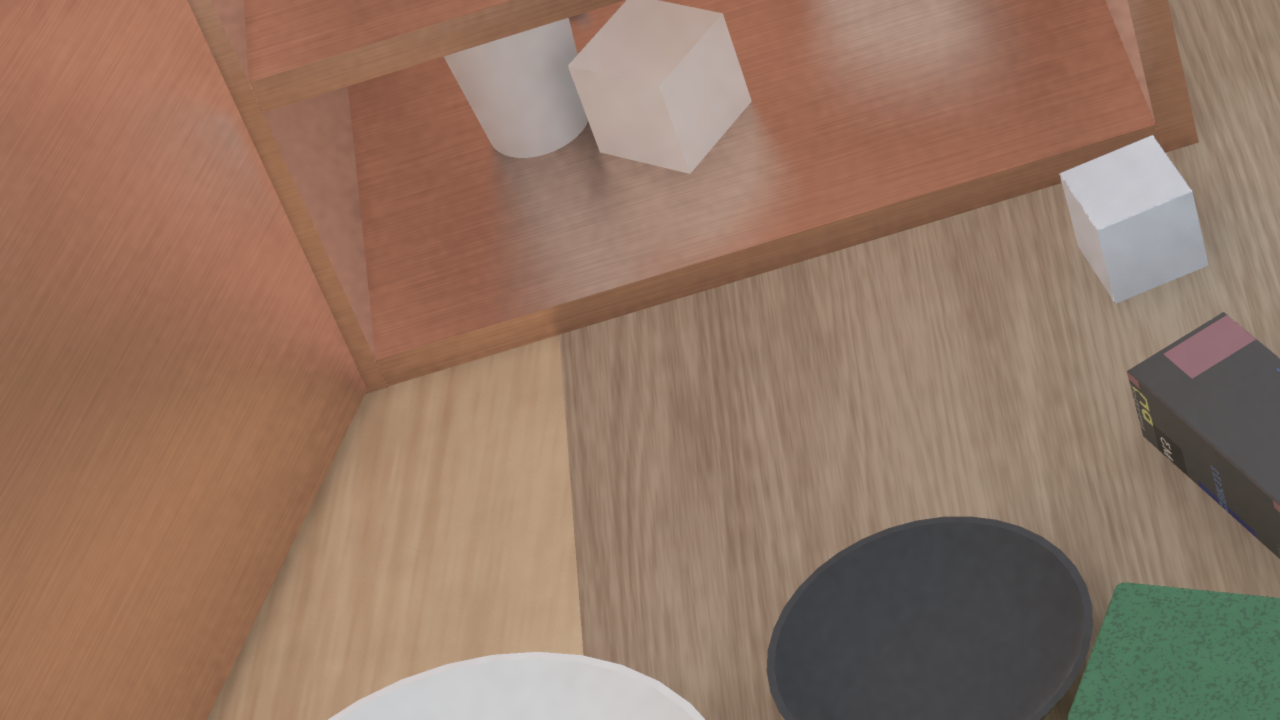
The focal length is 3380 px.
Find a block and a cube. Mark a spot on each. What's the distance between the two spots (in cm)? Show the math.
Block: at (1134, 219), depth ~ 132.6 cm
Cube: at (660, 83), depth ~ 142.9 cm
Gap in the image plane ~ 19.5 cm
Depth gap = 142.9 - 132.6 = 10.3 cm
Straight-line distance = sqrt(gap in the image plane**2 + depth gap**2) = sqrt(19.5**2 + 10.3**2) = 22.1 cm
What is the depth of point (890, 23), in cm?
149.7
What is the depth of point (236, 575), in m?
1.338
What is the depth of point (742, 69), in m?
1.503
